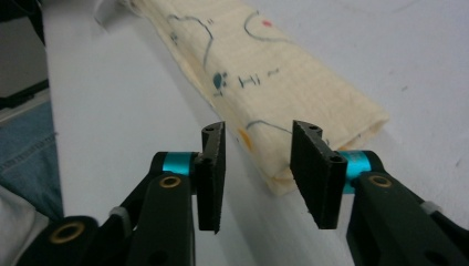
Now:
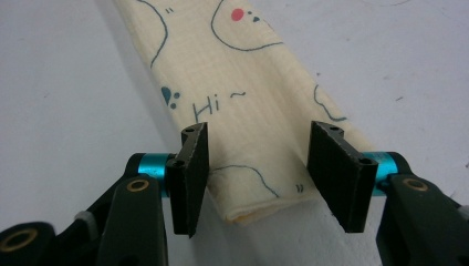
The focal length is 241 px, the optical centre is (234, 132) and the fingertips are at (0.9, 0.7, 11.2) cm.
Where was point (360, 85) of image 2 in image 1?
[368, 81]
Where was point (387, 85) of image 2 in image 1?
[393, 79]
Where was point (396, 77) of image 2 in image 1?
[400, 71]
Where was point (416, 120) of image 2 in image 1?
[421, 105]
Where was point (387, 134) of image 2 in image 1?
[396, 120]
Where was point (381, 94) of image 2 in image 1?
[387, 87]
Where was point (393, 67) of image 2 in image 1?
[397, 63]
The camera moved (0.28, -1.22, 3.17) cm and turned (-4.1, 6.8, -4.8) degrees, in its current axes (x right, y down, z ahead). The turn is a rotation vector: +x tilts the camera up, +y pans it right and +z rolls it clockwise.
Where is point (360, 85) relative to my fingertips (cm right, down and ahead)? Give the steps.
Same point in image 1: (368, 81)
Lens distortion: small
Without the rotation = (368, 81) rotated by (4.1, -6.8, 4.8) degrees = (339, 76)
Parallax in x = 339 - 360 = -21 px
Pixels from centre = 339 - 234 = 105 px
Depth = (focal length × move right - pixels from centre × move ahead) / parallax = (241 × 0.28 - 105 × 3.17) / (-21) = (67.48 - 332.85) / (-21) = -265.37 / (-21) = 12.6 cm
Right of the camera = (x - centre x) × depth / focal length = (360 - 234) × 12.6 / 241 = 6.6 cm
Down from the camera = (y - centre y) × depth / focal length = (85 - 132) × 12.6 / 241 = -2.5 cm
From the fingertips = (right, down, depth) - fingertips = (6.6, -2.5, 12.6) - (0.9, 0.7, 11.2) = (5.7, -3.2, 1.4) cm
Between the fingers? no
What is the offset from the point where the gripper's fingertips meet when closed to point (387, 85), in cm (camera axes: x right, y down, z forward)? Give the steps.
Same point in image 1: (393, 79)
Lens distortion: small
Without the rotation = (393, 79) rotated by (4.1, -6.8, 4.8) degrees = (361, 77)
Parallax in x = 361 - 387 = -26 px
Pixels from centre = 361 - 234 = 127 px
Depth = (focal length × move right - pixels from centre × move ahead) / parallax = (241 × 0.28 - 127 × 3.17) / (-26) = (67.48 - 402.59) / (-26) = -335.11 / (-26) = 12.9 cm
Right of the camera = (x - centre x) × depth / focal length = (387 - 234) × 12.9 / 241 = 8.2 cm
Down from the camera = (y - centre y) × depth / focal length = (85 - 132) × 12.9 / 241 = -2.5 cm
From the fingertips = (right, down, depth) - fingertips = (8.2, -2.5, 12.9) - (0.9, 0.7, 11.2) = (7.3, -3.2, 1.7) cm
Between the fingers? no
